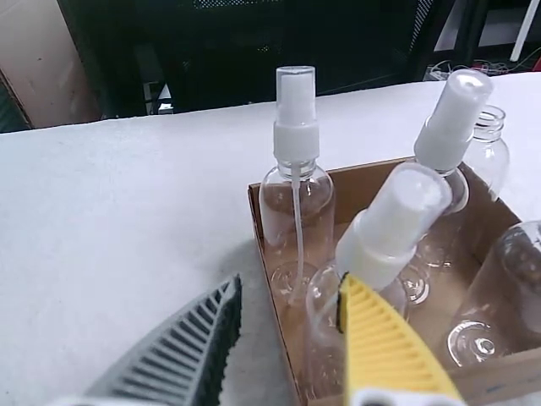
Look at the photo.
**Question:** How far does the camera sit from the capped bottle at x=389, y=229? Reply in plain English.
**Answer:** It's 4.8 in away.

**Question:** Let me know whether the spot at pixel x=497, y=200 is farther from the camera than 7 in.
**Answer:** yes

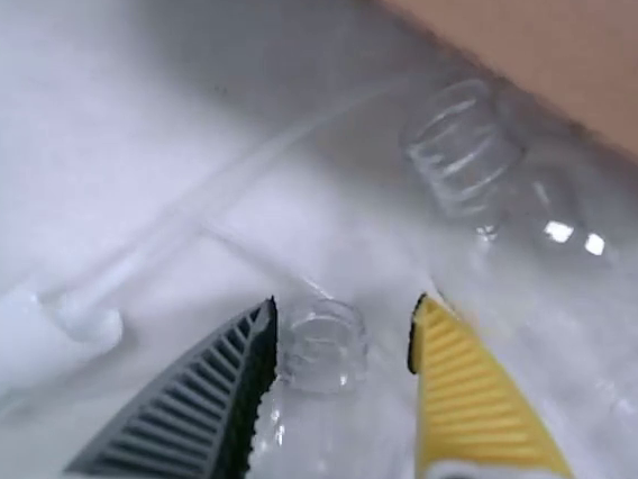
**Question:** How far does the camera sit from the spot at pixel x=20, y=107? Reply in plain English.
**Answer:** It's 4.4 in away.

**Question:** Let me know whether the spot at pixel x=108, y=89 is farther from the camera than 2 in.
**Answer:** yes

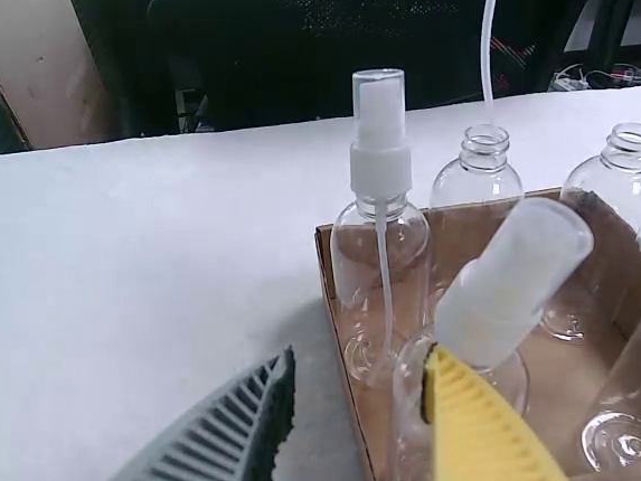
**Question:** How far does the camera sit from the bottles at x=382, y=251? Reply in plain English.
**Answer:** It's 8.1 in away.

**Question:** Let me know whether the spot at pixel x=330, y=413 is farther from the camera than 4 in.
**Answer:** yes

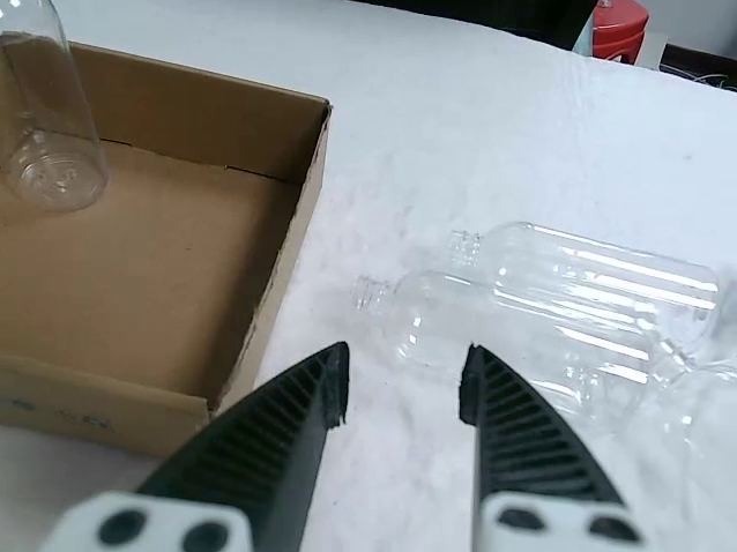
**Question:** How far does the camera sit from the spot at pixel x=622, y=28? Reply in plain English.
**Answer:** It's 44.8 in away.

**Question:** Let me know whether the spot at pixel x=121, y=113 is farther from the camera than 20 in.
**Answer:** no

